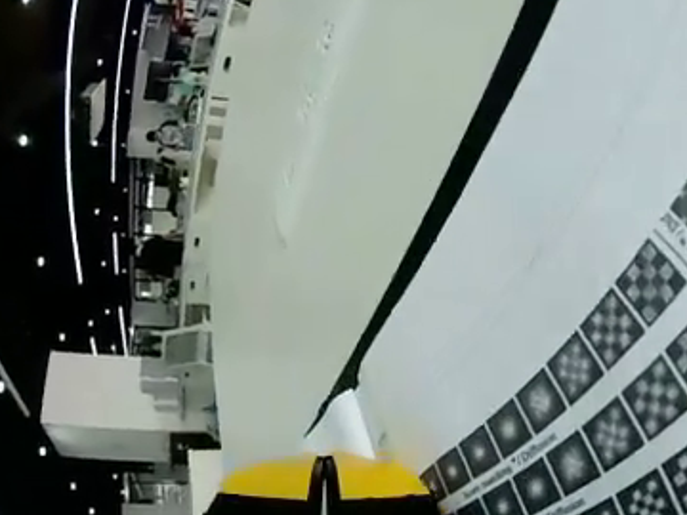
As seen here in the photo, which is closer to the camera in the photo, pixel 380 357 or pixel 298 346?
pixel 380 357

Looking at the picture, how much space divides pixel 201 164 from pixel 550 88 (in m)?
2.70

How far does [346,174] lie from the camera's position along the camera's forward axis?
6.55 inches

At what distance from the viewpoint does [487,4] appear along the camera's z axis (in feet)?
0.28

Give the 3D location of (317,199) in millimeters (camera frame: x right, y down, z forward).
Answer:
(-13, -29, 198)

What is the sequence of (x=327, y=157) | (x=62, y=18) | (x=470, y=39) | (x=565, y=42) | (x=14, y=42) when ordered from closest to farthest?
(x=565, y=42)
(x=470, y=39)
(x=327, y=157)
(x=14, y=42)
(x=62, y=18)

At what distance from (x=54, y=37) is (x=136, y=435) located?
4.56 metres

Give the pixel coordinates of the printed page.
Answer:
(682, 294)

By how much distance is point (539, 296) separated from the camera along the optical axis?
0.203 ft

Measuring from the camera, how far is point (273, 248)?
10.99 inches

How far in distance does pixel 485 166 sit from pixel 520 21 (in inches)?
1.50

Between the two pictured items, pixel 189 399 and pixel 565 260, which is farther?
pixel 189 399

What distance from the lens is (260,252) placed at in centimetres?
32.3

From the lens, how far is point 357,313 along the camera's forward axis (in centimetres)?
14.7

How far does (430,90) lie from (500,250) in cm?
6.2

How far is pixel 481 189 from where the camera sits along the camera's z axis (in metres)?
0.08

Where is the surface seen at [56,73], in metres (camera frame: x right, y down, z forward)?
(-3.215, -2.188, 3.390)

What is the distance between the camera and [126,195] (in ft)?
16.90
